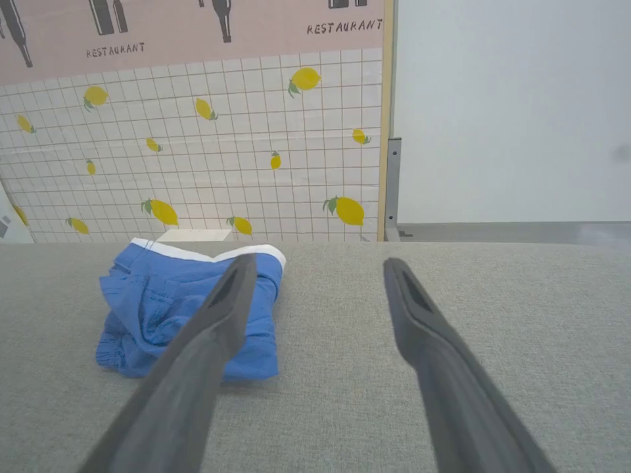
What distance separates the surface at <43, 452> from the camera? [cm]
20.3 centimetres.
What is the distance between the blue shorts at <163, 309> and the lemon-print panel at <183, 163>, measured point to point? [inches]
31.9 inches.
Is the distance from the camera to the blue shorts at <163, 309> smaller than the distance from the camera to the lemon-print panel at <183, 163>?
Yes.
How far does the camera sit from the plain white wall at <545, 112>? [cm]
90.4 centimetres.
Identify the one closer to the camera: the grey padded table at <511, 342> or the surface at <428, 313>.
The surface at <428, 313>.
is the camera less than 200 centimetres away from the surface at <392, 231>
Yes.
